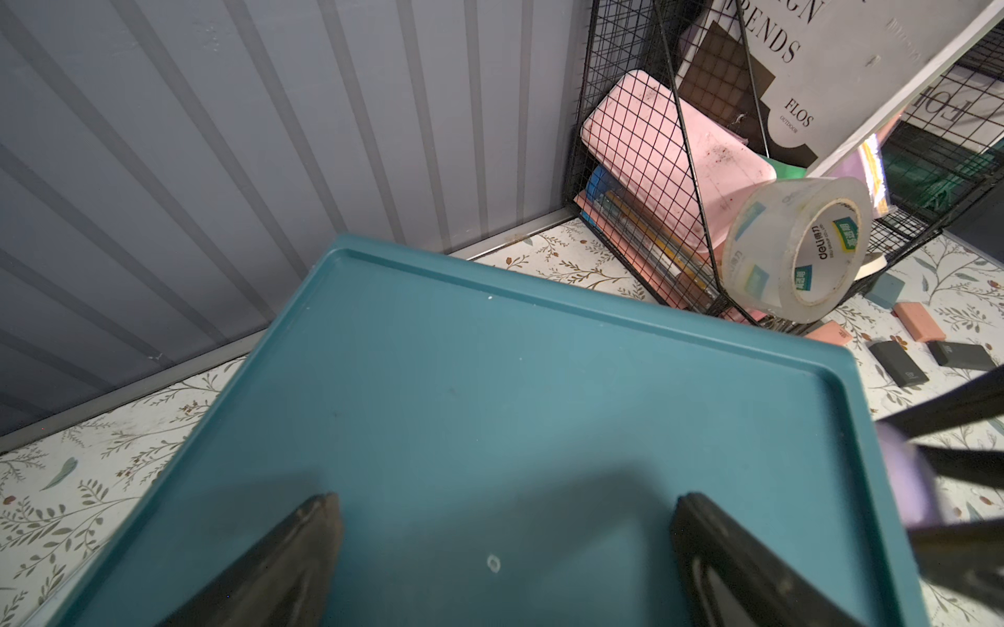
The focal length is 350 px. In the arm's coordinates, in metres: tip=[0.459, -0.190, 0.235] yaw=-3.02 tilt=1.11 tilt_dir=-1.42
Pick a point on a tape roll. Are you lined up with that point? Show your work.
Tape roll: at (796, 244)
Going straight down, the gripper lands at: (501, 511)
Gap right in the image: about 0.217 m
Gap up in the image: about 0.176 m
Image right, in the arm's axes = (cos(yaw), sin(yaw)) = (cos(-3.02), sin(-3.02)) = (-0.993, -0.121)
Image up, in the arm's axes = (-sin(yaw), cos(yaw)) = (0.121, -0.993)
Move = gap right * image right + gap up * image up = 0.217 * (-0.993, -0.121) + 0.176 * (0.121, -0.993) = (-0.194, -0.201) m
New position = tip + move = (0.459, -0.190) + (-0.194, -0.201) = (0.265, -0.391) m
Distance to move = sqrt((-0.194)^2 + (-0.201)^2) = 0.279 m
Lined up (within 0.02 m)? 0.279 >= 0.02, so no
